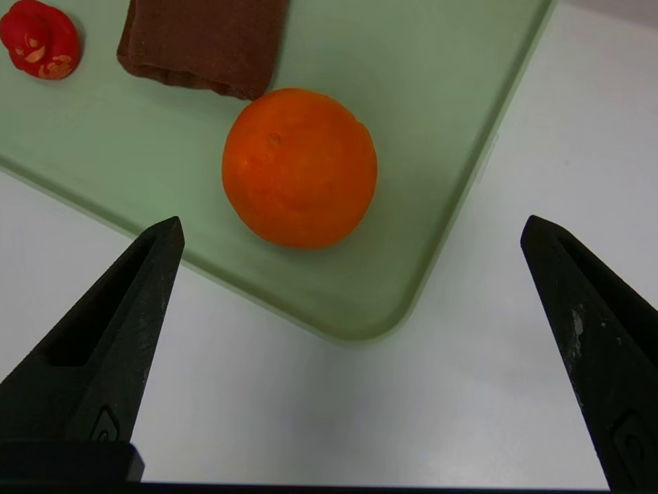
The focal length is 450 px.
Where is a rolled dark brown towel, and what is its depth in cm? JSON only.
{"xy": [203, 42], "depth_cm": 22.5}
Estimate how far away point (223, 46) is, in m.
0.227
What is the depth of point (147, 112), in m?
0.285
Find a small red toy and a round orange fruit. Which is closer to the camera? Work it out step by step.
Small red toy: at (40, 40), depth ≈ 26.7 cm
Round orange fruit: at (300, 166), depth ≈ 18.9 cm
Comparison: 18.9 < 26.7
Closer: round orange fruit
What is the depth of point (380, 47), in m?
0.264
